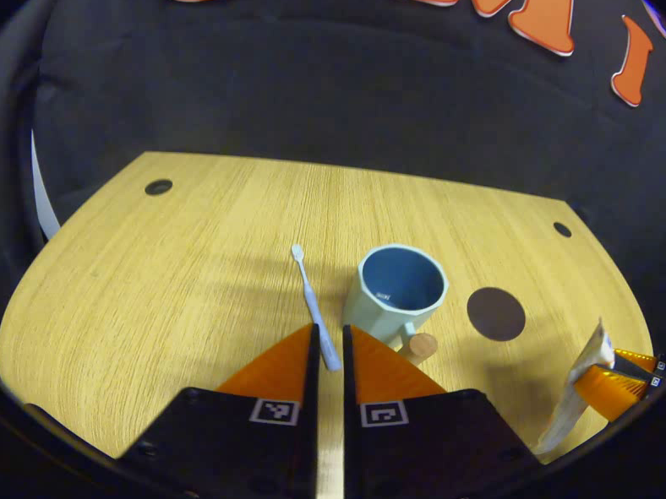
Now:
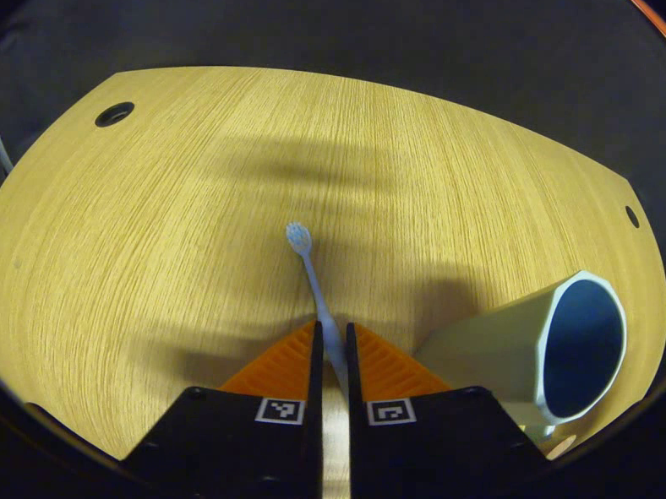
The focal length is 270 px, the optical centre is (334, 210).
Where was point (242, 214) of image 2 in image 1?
[252, 246]
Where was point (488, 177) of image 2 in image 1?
[404, 220]
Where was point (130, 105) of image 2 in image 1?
[168, 182]
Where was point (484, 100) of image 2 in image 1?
[410, 167]
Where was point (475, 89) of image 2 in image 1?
[402, 161]
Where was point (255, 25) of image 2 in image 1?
[251, 129]
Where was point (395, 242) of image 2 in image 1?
[335, 258]
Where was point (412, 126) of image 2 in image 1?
[353, 194]
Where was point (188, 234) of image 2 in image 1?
[222, 255]
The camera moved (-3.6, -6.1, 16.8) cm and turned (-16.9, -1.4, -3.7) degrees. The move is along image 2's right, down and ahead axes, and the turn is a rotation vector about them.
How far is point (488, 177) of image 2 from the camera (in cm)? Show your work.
Match in image 1: (404, 220)
Lens distortion: too large to triangulate
Depth ≈ 25.9 cm
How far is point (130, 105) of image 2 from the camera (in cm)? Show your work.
Match in image 1: (168, 182)
Lens distortion: too large to triangulate
Depth ≈ 25.8 cm
